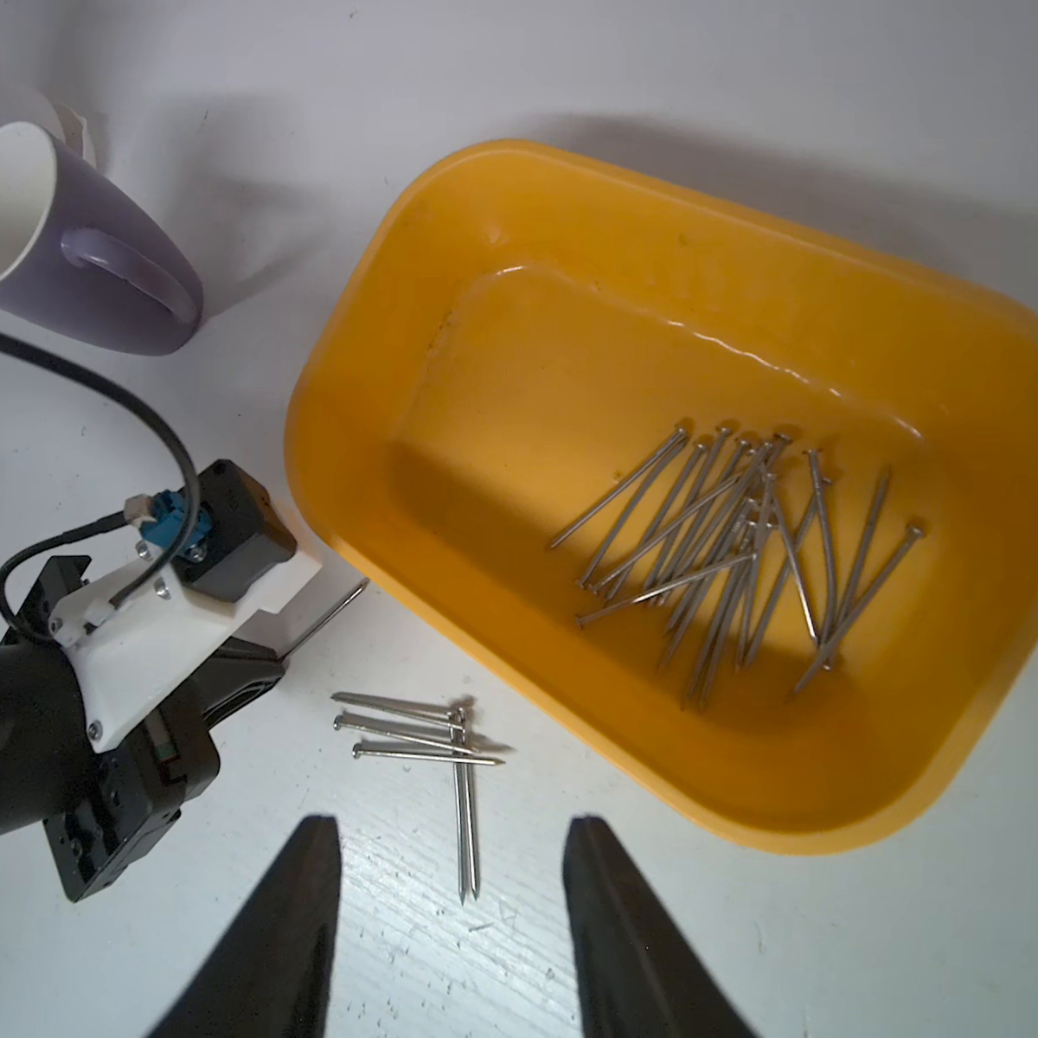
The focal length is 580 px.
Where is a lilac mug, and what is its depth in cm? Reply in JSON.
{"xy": [52, 246], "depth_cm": 25.9}
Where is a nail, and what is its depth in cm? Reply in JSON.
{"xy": [669, 441], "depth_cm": 24.4}
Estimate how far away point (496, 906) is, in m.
0.245
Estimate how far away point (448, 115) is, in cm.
31.3
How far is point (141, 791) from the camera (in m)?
0.190
